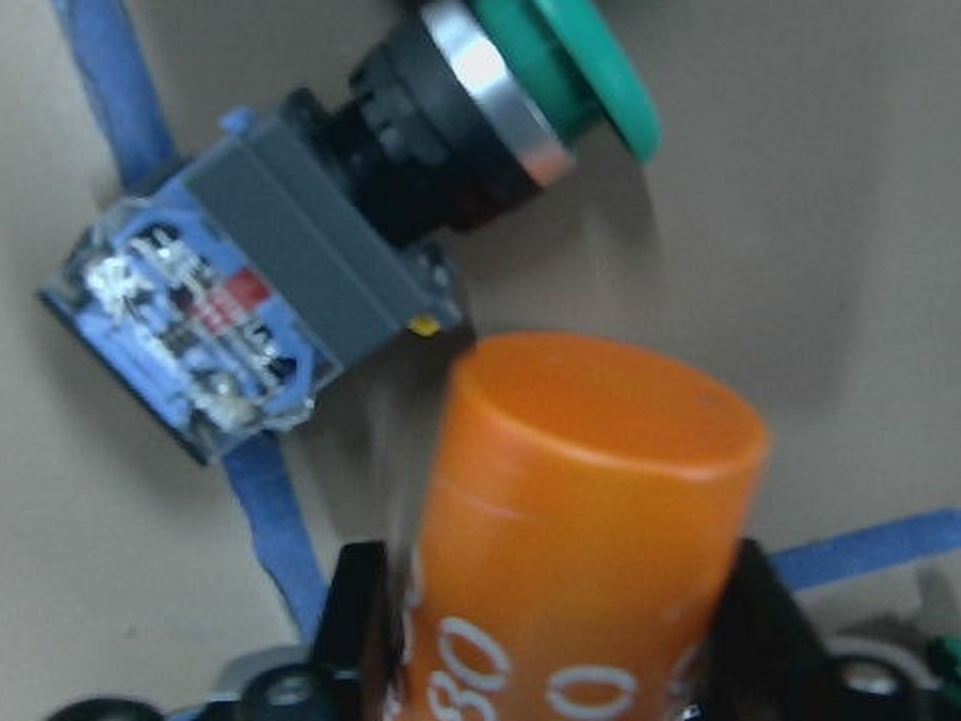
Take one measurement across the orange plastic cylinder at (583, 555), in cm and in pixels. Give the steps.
Actual size ≈ 4.1 cm
Opposite edges: (423, 520), (722, 586)
Size in the image = √((722 − 423)² + (586 − 520)²) = 306 px
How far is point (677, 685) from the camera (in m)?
0.11
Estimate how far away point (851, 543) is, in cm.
17.6
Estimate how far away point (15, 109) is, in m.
0.14
